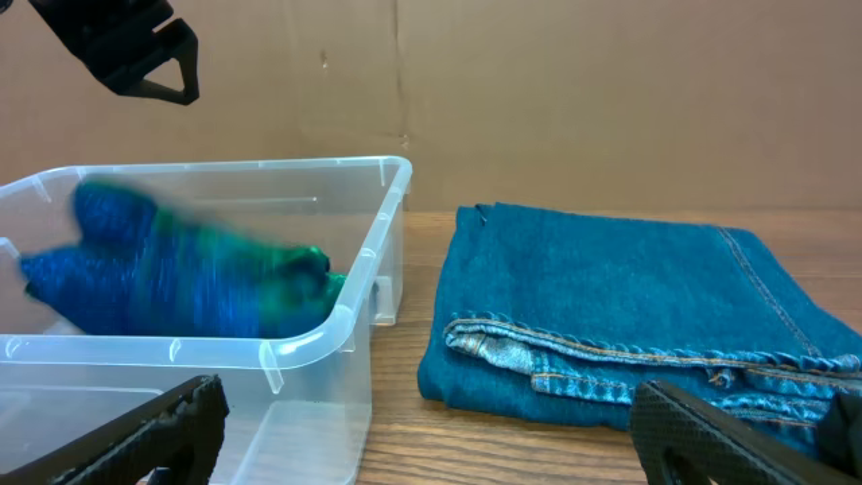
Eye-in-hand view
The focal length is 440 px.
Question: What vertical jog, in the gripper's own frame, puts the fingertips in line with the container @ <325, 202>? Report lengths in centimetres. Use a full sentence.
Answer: The gripper's vertical error to the container @ <325, 202>, expressed in its own frame, is 7.7 cm down.

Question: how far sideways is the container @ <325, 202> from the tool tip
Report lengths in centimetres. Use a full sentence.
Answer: The left-right offset of the container @ <325, 202> with respect to the end effector is 10.5 cm left.

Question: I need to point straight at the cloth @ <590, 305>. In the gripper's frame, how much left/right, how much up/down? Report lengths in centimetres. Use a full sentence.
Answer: In the tool frame, pointing the fingers straight at the cloth @ <590, 305> calls for a shift of 12.6 cm right and 11.5 cm down.

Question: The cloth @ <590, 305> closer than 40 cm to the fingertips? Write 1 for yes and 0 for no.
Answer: 1

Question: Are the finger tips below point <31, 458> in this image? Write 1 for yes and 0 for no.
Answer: 0.

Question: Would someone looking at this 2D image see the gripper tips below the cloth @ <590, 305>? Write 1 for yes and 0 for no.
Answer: 1.

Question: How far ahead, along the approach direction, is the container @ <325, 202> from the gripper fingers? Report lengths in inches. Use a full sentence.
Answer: In the pointing direction, the distance still to close between the jaws and the container @ <325, 202> is 13.5 in.

